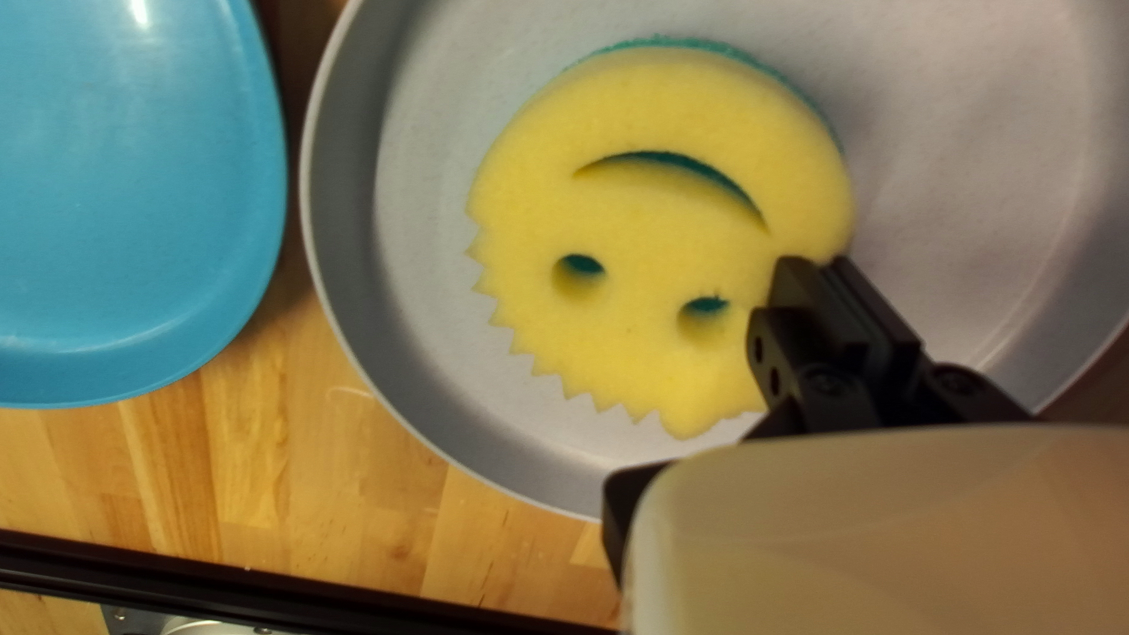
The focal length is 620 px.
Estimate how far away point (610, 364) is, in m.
0.18
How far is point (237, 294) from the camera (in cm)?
20.9
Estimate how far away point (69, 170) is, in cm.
19.7
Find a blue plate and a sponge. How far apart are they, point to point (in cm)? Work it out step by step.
Blue plate: at (129, 213), depth ≈ 20.6 cm
Sponge: at (635, 224), depth ≈ 15.5 cm
Offset across the image ≈ 16.1 cm
Depth offset = 20.6 - 15.5 = 5.1 cm
Distance = √(offset across the image² + depth offset²) = √(16.1² + 5.1²) = 16.9 cm
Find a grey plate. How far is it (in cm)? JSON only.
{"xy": [941, 152], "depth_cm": 18.5}
